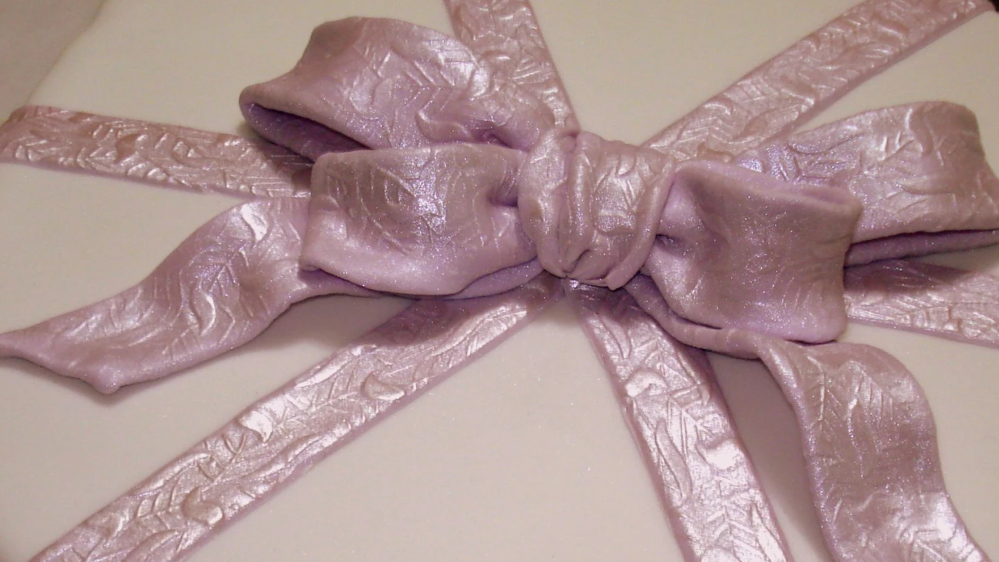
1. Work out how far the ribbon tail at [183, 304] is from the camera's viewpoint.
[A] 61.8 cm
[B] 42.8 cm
B
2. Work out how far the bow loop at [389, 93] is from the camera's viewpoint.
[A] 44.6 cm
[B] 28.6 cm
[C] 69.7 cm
A
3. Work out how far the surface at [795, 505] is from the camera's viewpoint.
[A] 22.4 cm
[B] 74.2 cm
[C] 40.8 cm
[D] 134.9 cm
C
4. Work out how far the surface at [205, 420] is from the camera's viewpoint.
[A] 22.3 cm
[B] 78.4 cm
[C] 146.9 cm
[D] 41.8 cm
D
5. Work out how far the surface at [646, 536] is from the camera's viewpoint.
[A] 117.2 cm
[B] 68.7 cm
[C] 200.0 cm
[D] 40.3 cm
D
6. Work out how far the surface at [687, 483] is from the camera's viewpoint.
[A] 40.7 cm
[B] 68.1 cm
A
